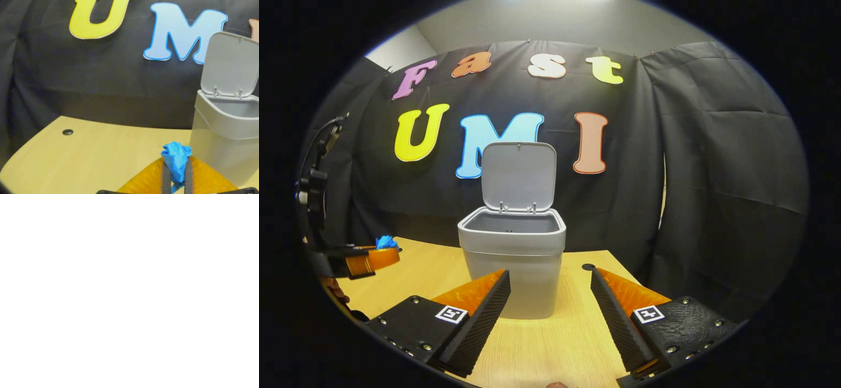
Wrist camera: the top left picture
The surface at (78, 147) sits 51.5 cm from the camera.
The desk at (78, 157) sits 45.5 cm from the camera.
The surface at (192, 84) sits 60.5 cm from the camera.
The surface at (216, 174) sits 7.8 cm from the camera.
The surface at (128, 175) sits 38.0 cm from the camera.
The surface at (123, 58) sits 60.8 cm from the camera.
